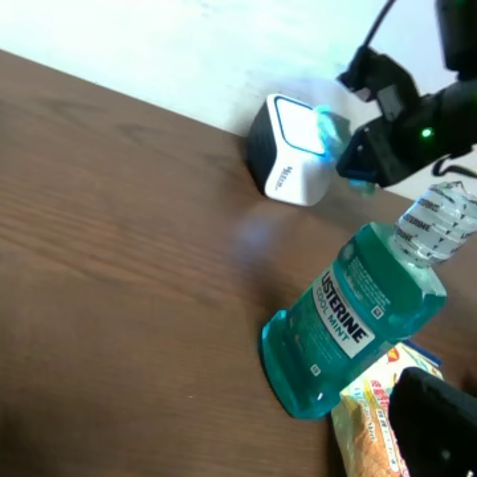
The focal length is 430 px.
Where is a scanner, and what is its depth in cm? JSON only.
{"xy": [288, 167], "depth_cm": 49.9}
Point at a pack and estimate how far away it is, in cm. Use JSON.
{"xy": [337, 133], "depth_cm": 53.1}
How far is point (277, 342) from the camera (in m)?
0.316
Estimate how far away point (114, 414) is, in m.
0.251
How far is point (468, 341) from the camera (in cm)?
47.1
